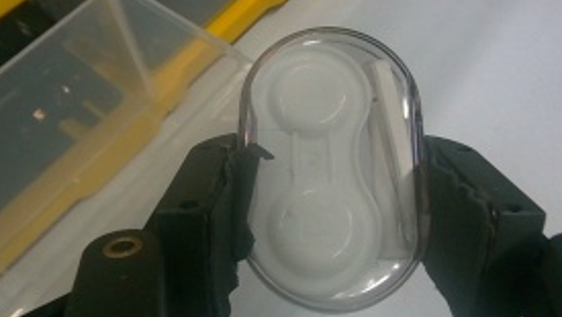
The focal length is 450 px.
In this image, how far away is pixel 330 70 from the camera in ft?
0.295

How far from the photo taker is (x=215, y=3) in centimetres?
25.5

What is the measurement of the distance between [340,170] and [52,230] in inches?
7.71

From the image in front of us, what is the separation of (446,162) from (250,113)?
0.040 m

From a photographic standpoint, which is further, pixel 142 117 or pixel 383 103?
pixel 142 117

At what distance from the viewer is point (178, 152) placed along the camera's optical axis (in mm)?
248

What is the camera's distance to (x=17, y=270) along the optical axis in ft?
0.717

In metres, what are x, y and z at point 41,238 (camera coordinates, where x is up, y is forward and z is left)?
(-0.040, 0.223, 0.120)

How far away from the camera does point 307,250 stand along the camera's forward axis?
79mm

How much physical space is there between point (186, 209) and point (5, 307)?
0.627 ft

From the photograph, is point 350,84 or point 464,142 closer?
point 350,84

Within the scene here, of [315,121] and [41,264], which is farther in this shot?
[41,264]

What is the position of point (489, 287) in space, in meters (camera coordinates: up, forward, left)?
(-0.020, 0.068, -0.032)

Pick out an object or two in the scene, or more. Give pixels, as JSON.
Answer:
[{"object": "clear drawer", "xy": [27, 158]}, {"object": "clear oval case", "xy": [332, 166]}]

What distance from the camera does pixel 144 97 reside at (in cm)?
22.5

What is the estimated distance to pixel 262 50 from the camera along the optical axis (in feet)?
0.930

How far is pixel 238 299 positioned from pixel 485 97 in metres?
0.184

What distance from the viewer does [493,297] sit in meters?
0.068
